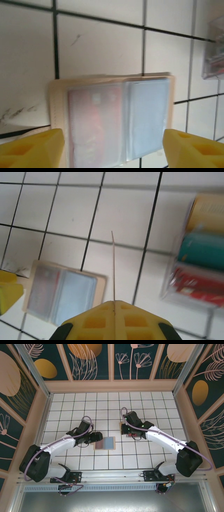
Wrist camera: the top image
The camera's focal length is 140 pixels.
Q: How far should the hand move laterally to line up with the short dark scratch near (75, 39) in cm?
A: Left 3.4 cm
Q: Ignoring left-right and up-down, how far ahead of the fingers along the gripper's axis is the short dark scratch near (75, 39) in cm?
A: 6.2 cm
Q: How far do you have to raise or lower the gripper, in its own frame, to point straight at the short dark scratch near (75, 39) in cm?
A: Up 5.4 cm
